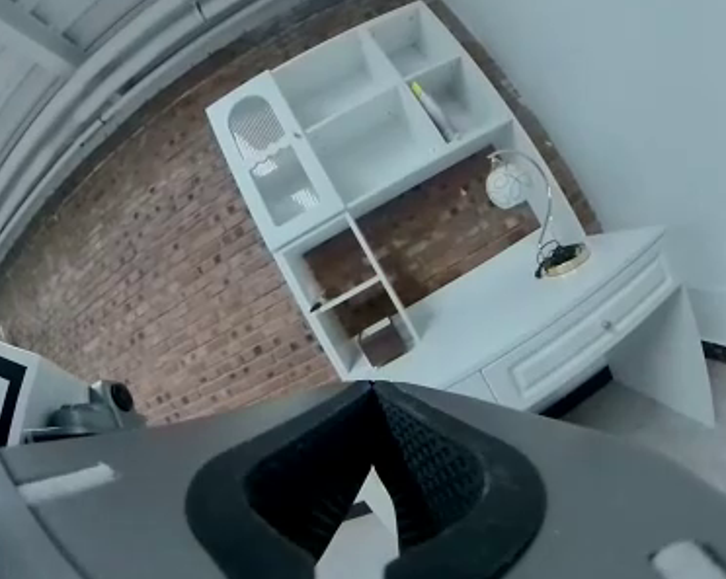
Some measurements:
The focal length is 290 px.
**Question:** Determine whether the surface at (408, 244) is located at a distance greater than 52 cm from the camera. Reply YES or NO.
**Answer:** YES

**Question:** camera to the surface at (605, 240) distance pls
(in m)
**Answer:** The camera sees the surface at (605, 240) at a depth of 0.742 m.

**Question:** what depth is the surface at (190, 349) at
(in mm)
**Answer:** The distance from the camera to the surface at (190, 349) is 1406 mm.

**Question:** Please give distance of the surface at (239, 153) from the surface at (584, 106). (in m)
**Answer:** The straight-line distance between the surface at (239, 153) and the surface at (584, 106) is 1.345 m.

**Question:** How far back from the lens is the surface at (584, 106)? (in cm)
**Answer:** The surface at (584, 106) is at a depth of 82.3 cm.

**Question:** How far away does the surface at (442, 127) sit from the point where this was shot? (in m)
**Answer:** Looking through the camera, the surface at (442, 127) is about 0.917 m away.

